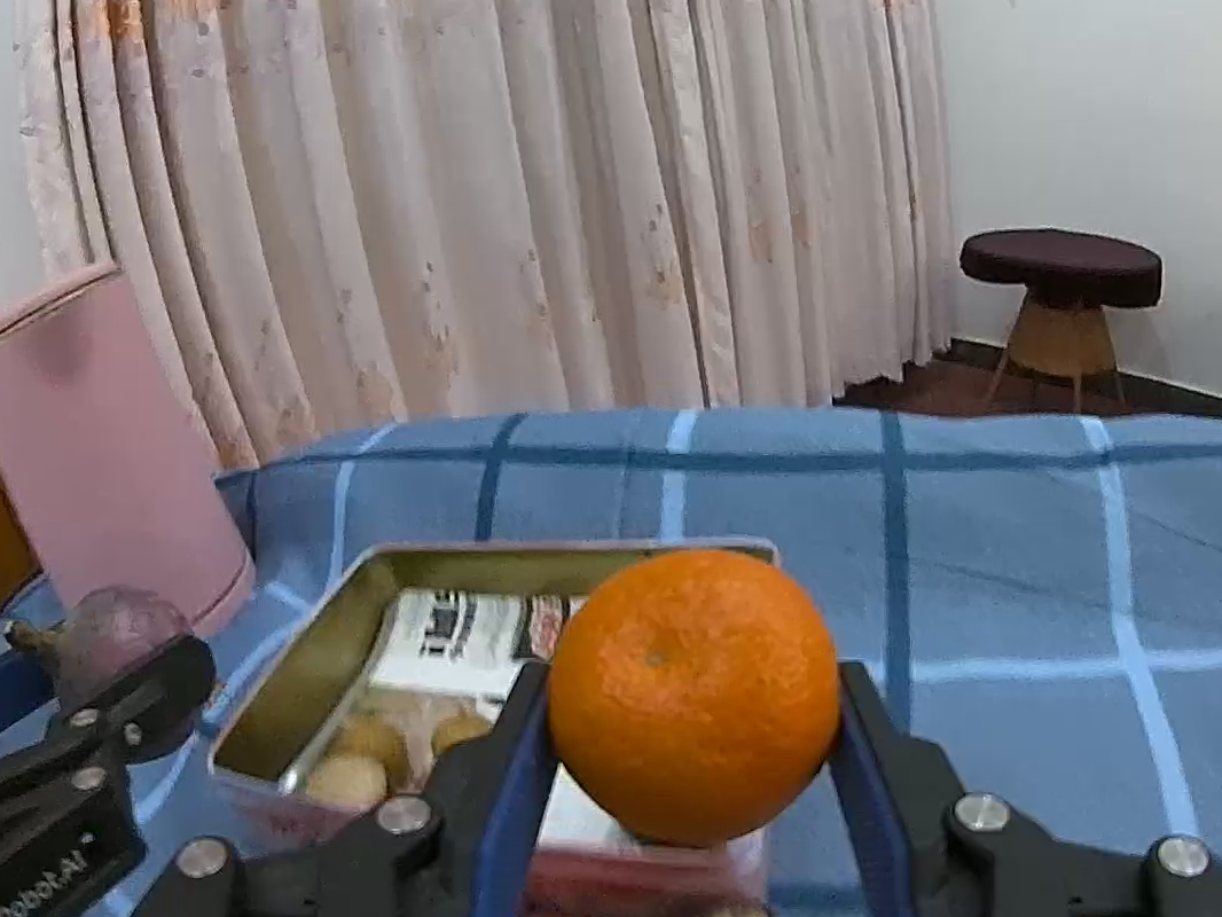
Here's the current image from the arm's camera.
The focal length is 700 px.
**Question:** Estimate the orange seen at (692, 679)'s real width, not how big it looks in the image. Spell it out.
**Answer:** four centimetres

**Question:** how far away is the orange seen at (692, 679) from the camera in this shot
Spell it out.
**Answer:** nine centimetres

